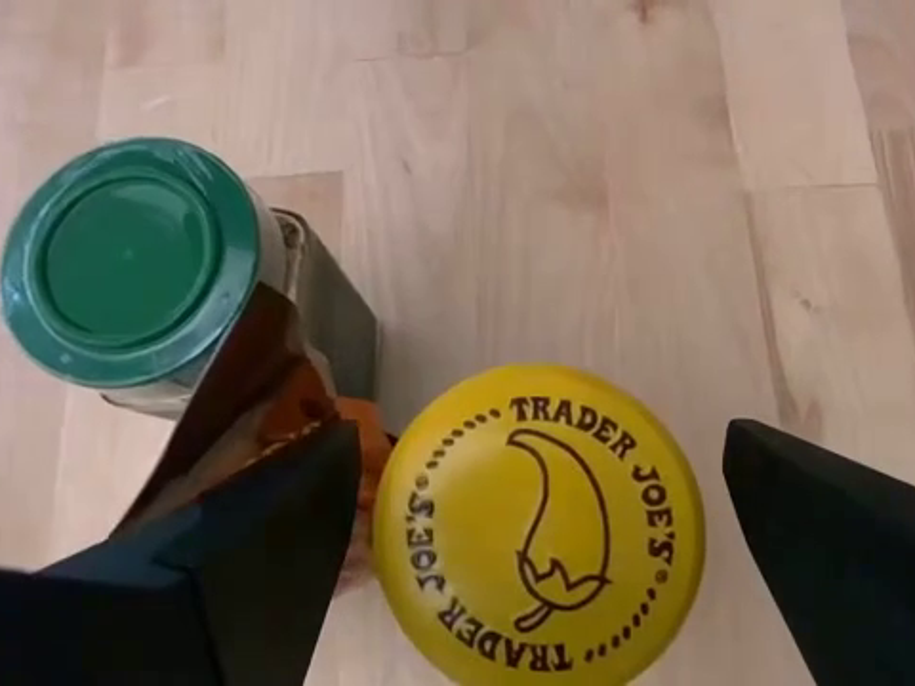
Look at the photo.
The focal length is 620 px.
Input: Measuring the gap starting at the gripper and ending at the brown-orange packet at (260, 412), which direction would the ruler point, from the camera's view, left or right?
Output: left
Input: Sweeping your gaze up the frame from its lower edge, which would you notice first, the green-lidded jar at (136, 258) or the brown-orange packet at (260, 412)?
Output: the brown-orange packet
